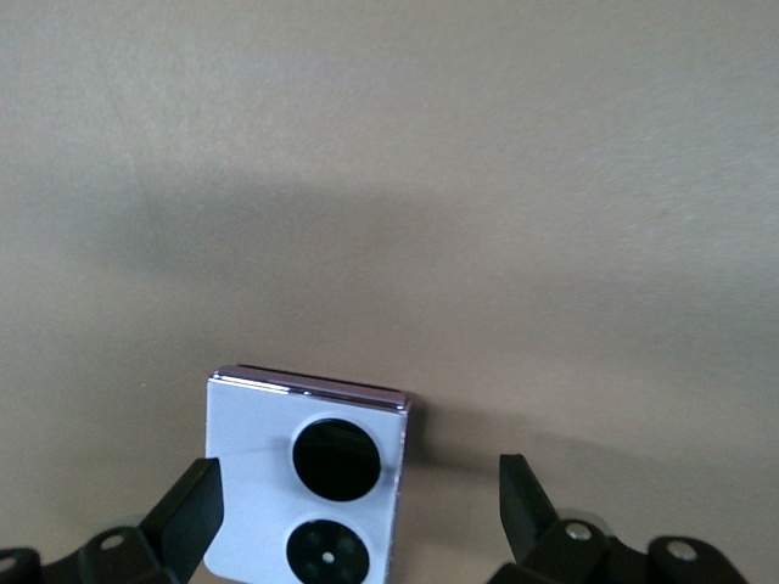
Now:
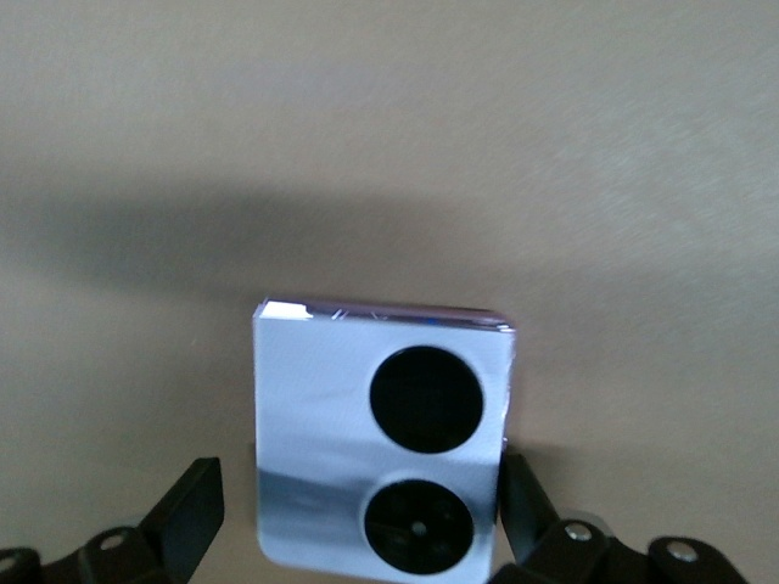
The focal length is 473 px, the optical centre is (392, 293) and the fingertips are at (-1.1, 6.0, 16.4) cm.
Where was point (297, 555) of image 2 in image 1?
[234, 570]
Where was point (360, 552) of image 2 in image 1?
[282, 573]
